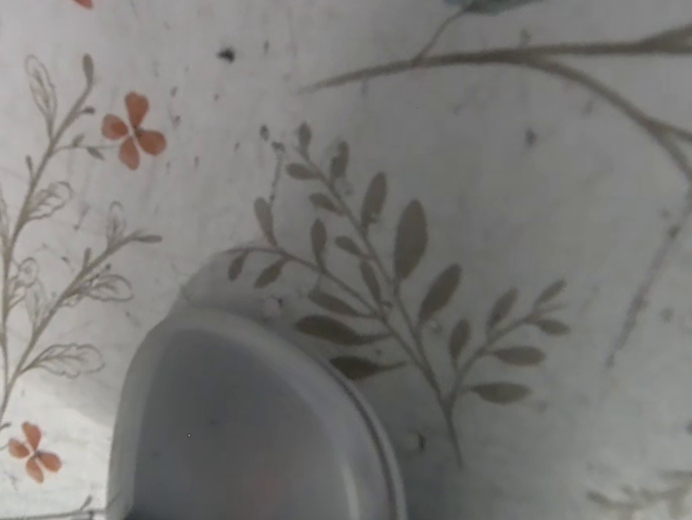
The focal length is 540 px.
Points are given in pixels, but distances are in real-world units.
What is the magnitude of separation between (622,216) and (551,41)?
0.02 meters

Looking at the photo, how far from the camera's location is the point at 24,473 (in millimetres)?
116

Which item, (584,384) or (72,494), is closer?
(584,384)

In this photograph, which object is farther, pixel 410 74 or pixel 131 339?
pixel 131 339

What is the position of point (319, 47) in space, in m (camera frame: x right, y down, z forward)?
(-0.005, -0.030, 0.081)

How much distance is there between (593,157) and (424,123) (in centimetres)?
2.2

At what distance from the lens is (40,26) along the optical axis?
0.285 feet

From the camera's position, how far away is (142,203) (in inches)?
3.65

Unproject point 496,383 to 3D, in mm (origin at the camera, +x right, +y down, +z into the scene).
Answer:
(22, 18, 91)

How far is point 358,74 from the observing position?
8.2 cm

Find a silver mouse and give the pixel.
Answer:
[258,491]

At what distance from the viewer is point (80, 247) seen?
97 millimetres

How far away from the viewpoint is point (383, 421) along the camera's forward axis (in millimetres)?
96

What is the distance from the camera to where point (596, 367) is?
0.09 meters

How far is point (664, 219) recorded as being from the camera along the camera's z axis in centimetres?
8.1

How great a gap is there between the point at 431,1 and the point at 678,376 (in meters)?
0.06

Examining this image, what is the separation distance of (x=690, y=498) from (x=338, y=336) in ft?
0.17
